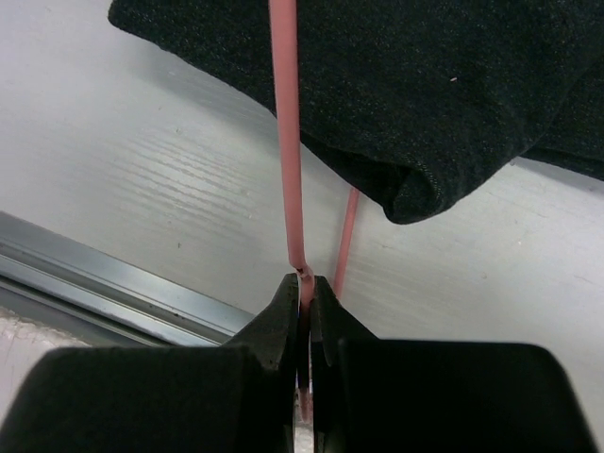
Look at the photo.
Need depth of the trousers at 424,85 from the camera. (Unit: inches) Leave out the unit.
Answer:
4.2
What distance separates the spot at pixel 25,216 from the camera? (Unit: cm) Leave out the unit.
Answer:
15.7
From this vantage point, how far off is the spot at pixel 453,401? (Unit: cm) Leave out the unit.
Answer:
3.1
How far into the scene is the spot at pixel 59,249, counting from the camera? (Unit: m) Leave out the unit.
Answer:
0.159
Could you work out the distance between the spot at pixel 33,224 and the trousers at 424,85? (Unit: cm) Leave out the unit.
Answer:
16.5
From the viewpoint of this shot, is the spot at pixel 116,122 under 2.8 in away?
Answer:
no
